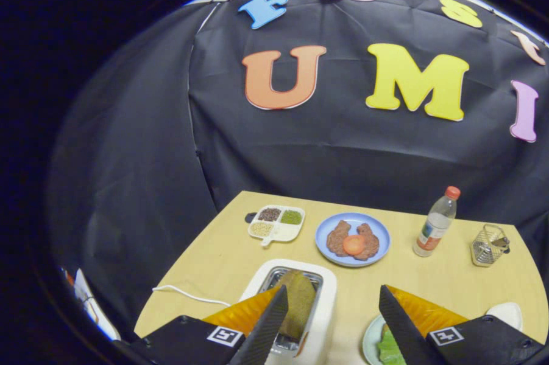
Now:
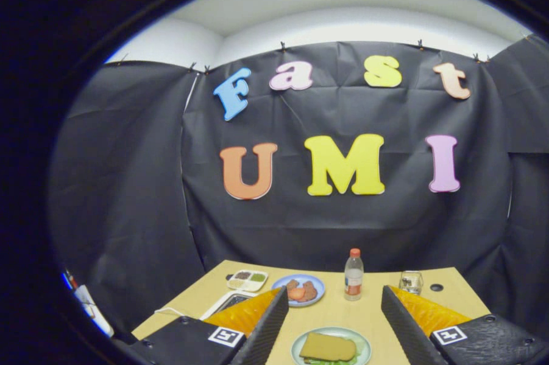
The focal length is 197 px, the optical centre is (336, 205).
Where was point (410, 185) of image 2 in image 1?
[491, 121]
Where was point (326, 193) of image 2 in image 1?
[391, 107]
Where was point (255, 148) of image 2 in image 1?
[294, 51]
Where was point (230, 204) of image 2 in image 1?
[252, 117]
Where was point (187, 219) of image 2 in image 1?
[193, 146]
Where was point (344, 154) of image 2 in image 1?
[421, 68]
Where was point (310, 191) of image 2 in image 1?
[369, 102]
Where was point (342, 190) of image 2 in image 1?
[412, 107]
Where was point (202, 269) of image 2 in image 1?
[213, 206]
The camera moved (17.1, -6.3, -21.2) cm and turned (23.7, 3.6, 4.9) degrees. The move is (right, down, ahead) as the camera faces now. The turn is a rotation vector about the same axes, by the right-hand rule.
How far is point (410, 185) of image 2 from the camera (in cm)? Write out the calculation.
Match in image 1: (491, 121)
Lens distortion: too large to triangulate
Depth ≈ 83.2 cm
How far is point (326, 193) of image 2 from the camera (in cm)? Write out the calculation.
Match in image 1: (391, 107)
Lens distortion: too large to triangulate
Depth ≈ 88.2 cm
